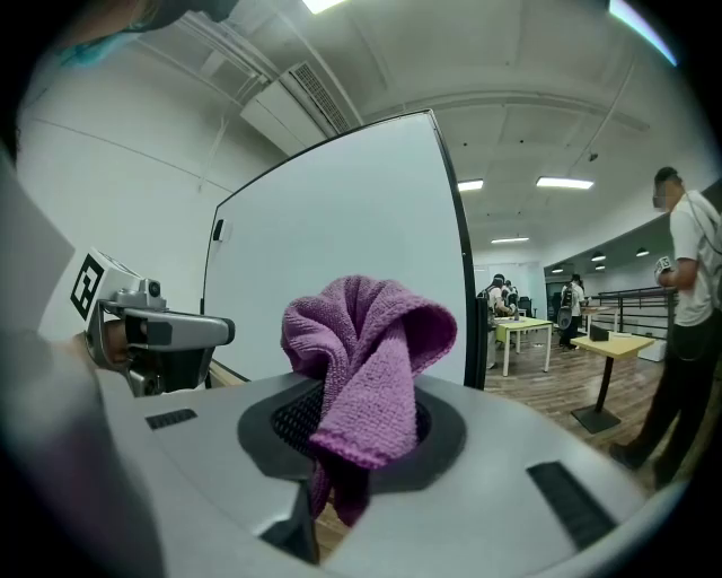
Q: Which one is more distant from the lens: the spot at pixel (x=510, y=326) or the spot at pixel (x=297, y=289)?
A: The spot at pixel (x=510, y=326)
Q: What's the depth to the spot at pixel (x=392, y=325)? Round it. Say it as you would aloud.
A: Seven centimetres
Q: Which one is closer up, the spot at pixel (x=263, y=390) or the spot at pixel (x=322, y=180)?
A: The spot at pixel (x=263, y=390)
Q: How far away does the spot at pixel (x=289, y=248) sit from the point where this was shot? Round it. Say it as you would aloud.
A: Forty-eight centimetres
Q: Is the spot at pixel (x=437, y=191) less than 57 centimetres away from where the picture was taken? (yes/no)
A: Yes
